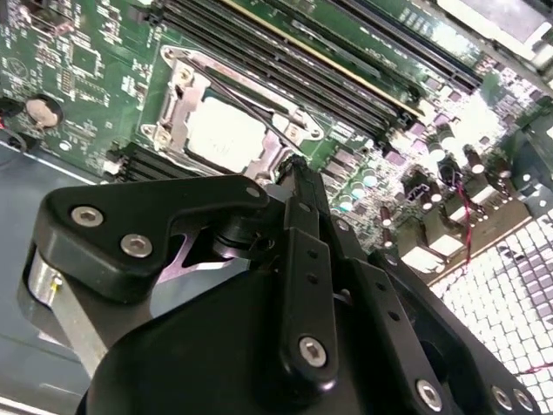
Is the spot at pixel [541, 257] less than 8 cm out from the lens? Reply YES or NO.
NO
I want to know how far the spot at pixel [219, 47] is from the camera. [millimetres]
180 mm
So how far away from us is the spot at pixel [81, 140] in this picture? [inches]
9.5 in
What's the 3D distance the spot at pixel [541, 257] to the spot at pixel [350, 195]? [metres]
0.110 m
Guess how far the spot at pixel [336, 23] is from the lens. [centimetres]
16.7 cm
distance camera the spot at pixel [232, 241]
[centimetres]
10.9 cm
